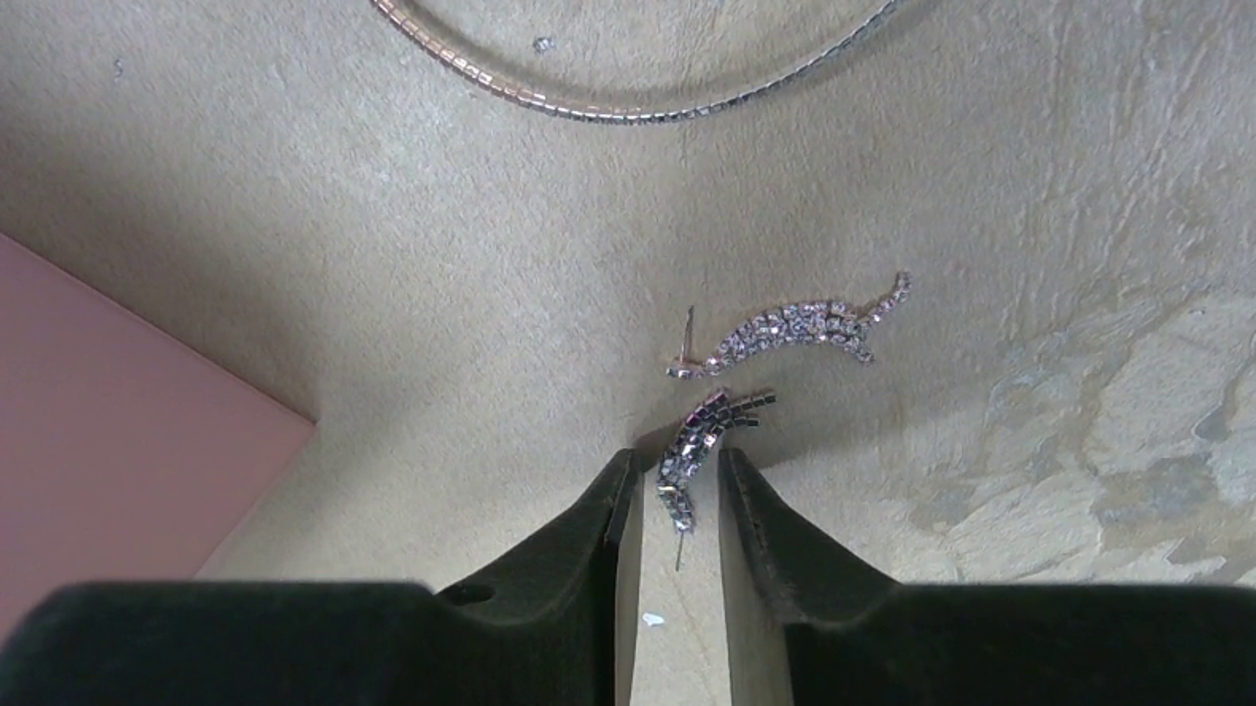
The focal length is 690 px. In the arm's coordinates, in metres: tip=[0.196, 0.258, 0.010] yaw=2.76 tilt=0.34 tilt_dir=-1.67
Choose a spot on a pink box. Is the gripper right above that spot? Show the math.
Pink box: at (147, 446)
Where the gripper would land: (680, 457)
Error right in the picture ≈ -0.095 m
Error up in the picture ≈ 0.018 m
Picture right, in the arm's axes = (cos(yaw), sin(yaw)) = (cos(2.76), sin(2.76)) = (-0.928, 0.372)
Picture up, in the arm's axes = (-sin(yaw), cos(yaw)) = (-0.372, -0.928)
Move = error right × picture right + error up × picture up = -0.095 × (-0.928, 0.372) + 0.018 × (-0.372, -0.928) = (0.081, -0.052) m
Goal = tip + move = (0.196, 0.258) + (0.081, -0.052) = (0.277, 0.206) m
Distance to move = √(0.081² + (-0.052)²) = 0.096 m
Lined up (within 0.02 m)? 0.096 ≥ 0.02, so no
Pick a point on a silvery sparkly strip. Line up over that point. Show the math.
Silvery sparkly strip: at (821, 321)
Where the gripper would land: (680, 457)
Error right in the picture ≈ 0.027 m
Error up in the picture ≈ 0.035 m
Picture right, in the arm's axes = (cos(yaw), sin(yaw)) = (cos(2.76), sin(2.76)) = (-0.928, 0.372)
Picture up, in the arm's axes = (-sin(yaw), cos(yaw)) = (-0.372, -0.928)
Move = error right × picture right + error up × picture up = 0.027 × (-0.928, 0.372) + 0.035 × (-0.372, -0.928) = (-0.038, -0.022) m
Goal = tip + move = (0.196, 0.258) + (-0.038, -0.022) = (0.158, 0.236) m
Distance to move = √((-0.038)² + (-0.022)²) = 0.044 m
Lined up before moving (within 0.02 m)? 0.044 ≥ 0.02, so no
